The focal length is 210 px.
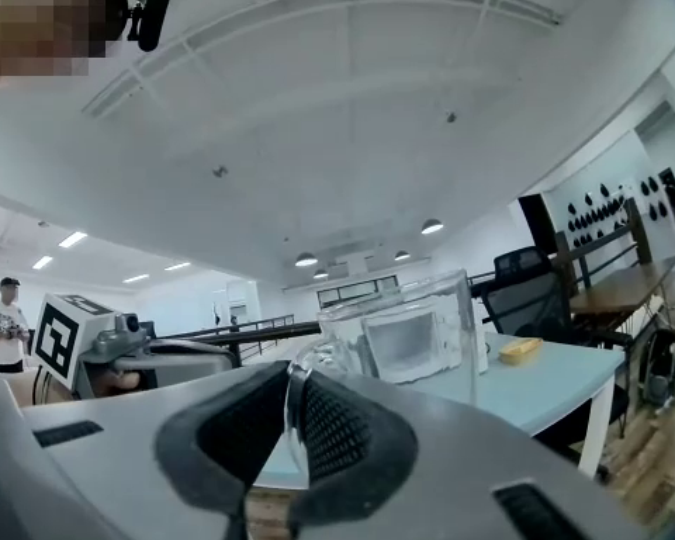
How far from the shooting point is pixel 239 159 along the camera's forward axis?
2719 millimetres

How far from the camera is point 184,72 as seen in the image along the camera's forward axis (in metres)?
1.257

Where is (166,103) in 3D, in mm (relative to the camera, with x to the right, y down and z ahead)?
(-1775, -1813, 1431)

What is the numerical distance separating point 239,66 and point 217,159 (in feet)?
4.569

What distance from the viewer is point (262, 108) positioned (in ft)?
6.853

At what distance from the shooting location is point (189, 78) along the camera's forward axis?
52.63 inches

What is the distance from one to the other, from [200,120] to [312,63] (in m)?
1.486

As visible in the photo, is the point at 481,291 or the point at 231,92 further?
the point at 231,92

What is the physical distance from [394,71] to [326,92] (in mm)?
885

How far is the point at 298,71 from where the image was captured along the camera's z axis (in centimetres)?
175.6

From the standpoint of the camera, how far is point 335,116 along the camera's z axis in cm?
251.9

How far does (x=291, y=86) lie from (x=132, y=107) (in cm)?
182.1

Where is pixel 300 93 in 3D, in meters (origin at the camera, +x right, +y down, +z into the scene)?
(-0.373, -2.122, 2.049)

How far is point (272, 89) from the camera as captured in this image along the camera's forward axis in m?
1.881

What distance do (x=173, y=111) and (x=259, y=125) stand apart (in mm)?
1102

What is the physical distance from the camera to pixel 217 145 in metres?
2.316

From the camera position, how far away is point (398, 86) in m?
2.224

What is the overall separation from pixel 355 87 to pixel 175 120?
88.18 inches

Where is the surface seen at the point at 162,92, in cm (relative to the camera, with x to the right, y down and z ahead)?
(-173.2, -185.1, 129.2)
